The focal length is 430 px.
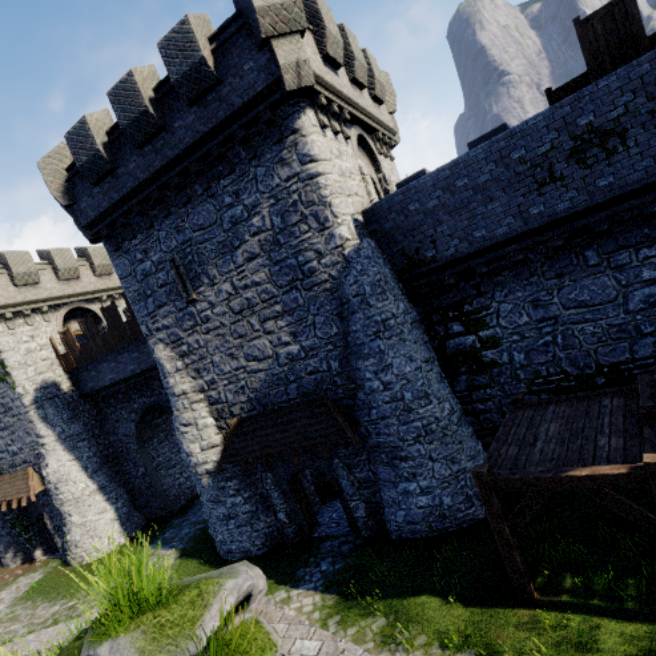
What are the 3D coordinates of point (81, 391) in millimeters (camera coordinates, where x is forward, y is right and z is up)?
(23964, -14354, -3755)

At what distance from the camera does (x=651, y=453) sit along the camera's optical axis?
7706 mm

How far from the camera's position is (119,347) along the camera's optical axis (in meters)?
21.9

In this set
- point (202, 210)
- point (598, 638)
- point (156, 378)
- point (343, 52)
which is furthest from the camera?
point (156, 378)

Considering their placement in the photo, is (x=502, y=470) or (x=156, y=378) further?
(x=156, y=378)

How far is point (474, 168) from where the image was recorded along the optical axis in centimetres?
1212

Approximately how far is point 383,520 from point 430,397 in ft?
17.0

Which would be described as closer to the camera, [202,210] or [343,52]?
[202,210]

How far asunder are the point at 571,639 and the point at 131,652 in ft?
27.2

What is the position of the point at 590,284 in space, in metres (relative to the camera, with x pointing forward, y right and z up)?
(11.78, 6.96, 1.12)

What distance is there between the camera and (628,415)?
935cm

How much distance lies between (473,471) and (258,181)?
10.4 metres

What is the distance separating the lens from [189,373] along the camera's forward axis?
54.4ft

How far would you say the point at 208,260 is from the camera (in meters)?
15.1

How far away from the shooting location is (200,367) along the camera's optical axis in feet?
53.5

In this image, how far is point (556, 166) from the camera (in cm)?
1112

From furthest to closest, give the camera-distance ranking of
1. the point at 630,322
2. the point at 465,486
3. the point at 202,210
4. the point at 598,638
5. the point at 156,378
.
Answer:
the point at 156,378, the point at 202,210, the point at 465,486, the point at 630,322, the point at 598,638

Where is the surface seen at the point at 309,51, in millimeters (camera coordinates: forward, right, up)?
(13086, -582, 8053)

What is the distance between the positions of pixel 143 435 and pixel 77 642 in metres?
20.5

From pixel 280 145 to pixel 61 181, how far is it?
9142 millimetres

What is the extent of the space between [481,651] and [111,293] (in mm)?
27689

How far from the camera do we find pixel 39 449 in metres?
22.1

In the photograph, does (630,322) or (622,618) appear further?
(630,322)
